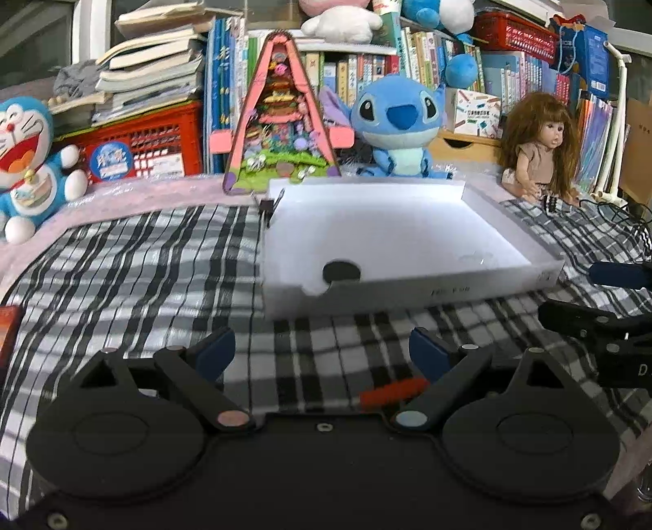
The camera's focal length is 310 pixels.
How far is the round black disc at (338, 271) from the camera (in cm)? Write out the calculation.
Physical size ≈ 3.5 cm
Edges: (322, 274), (360, 268)
Size in the image = √((360 - 322)² + (274 - 268)²) = 38 px
Depth = focal length · physical size / size in the image = 310 · 3.5 / 38 = 28.6 cm
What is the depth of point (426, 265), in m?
0.288
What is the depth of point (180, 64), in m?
0.387
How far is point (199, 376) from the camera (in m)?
0.074
